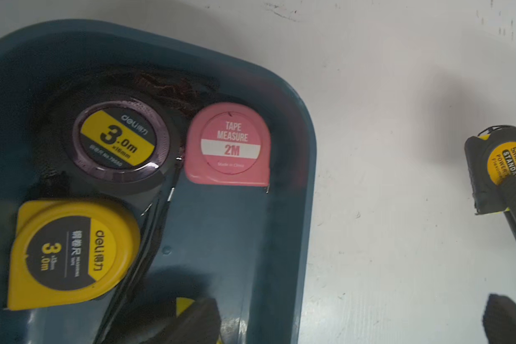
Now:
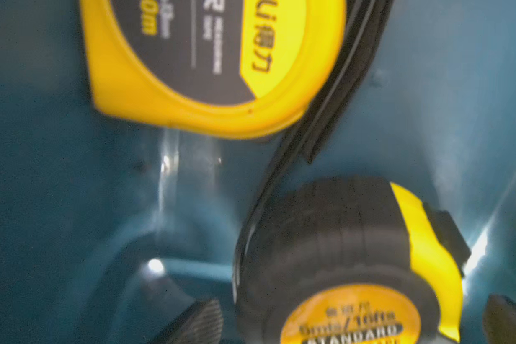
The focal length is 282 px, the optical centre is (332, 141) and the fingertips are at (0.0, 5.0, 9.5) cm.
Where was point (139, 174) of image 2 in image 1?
[17, 342]
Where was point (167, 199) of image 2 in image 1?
out of view
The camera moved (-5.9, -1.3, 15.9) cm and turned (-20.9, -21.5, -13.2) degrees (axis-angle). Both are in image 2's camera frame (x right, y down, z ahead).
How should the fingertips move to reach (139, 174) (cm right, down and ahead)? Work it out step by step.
Same point in image 1: (17, 342)
Lens distortion: small
Without the rotation = (17, 342) rotated by (20.9, 21.5, 13.2) degrees = (195, 146)
Disparity in x = 195 - 139 = 56 px
Pixels from centre = 195 - 332 = -137 px
Depth = (focal length * move right - pixels from centre * move ahead) / disparity = (282 * (-5.9) - (-137) * 15.9) / 56 = (-1663.8 - (-2178.3)) / 56 = 514.5 / 56 = 9.2 cm
Right of the camera = (x - centre x) * depth / focal length = (139 - 332) * 9.2 / 282 = -6.3 cm
Down from the camera = (y - centre y) * depth / focal length = (174 - 141) * 9.2 / 282 = 1.1 cm
Offset = (right, down, depth) - fingertips = (-6.3, 1.1, 9.2) - (0.0, 5.0, 9.5) = (-6.3, -3.9, -0.3) cm
Would the fingertips close on that exact spot? no
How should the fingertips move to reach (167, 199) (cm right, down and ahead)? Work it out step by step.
Same point in image 1: out of view, so can't triangulate
Depth: about 10.5 cm
Right of the camera: about -6.2 cm
Down from the camera: about 2.0 cm
Offset = (right, down, depth) - fingertips = (-6.2, 2.0, 10.5) - (0.0, 5.0, 9.5) = (-6.2, -3.0, 1.0) cm
Would the fingertips close on that exact spot? no
